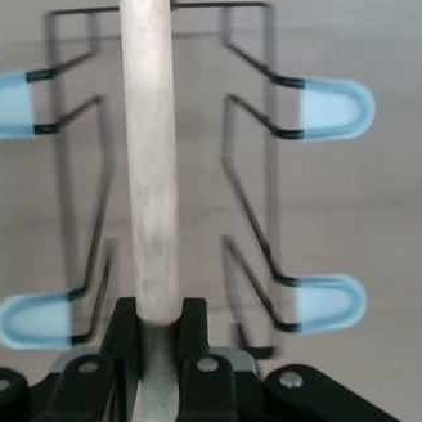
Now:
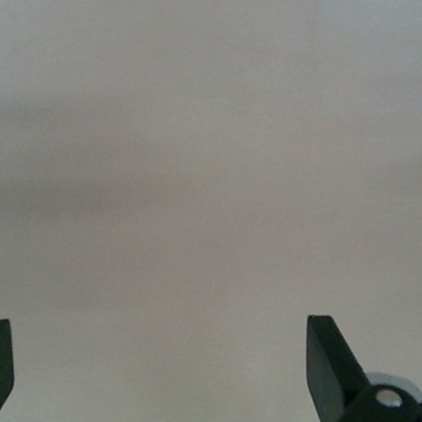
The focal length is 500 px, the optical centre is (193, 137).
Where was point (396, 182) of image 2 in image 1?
[213, 295]
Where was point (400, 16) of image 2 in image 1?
[205, 91]
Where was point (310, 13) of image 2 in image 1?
[90, 85]
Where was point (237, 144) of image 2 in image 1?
[5, 250]
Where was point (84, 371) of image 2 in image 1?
out of view
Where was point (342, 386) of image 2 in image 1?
on the gripper
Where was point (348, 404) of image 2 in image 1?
on the gripper
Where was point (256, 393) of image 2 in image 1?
out of view
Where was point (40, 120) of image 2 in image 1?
out of view
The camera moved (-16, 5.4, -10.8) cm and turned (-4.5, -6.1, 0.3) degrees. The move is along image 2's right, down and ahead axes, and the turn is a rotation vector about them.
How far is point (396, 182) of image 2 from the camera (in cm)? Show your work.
Match in image 1: (213, 295)
Lens distortion: small
Corrected for the turn = (213, 295) rotated by (4.5, 6.1, -0.3) degrees = (266, 254)
Disparity in x = 266 - 396 = -130 px
Pixels from centre = 266 - 193 = 73 px
Depth = (focal length * move right - pixels from centre * move ahead) / disparity = (500 * (-16) - 73 * (-10.8)) / (-130) = (-8000 - (-788.4)) / (-130) = -7211.6 / (-130) = 55.5 cm
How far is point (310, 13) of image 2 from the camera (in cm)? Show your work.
Match in image 1: (90, 85)
Lens distortion: small
Corrected for the turn = (90, 85) rotated by (4.5, 6.1, -0.3) degrees = (143, 46)
Disparity in x = 143 - 310 = -167 px
Pixels from centre = 143 - 193 = -50 px
Depth = (focal length * move right - pixels from centre * move ahead) / disparity = (500 * (-16) - (-50) * (-10.8)) / (-167) = (-8000 - 540) / (-167) = -8540 / (-167) = 51.1 cm
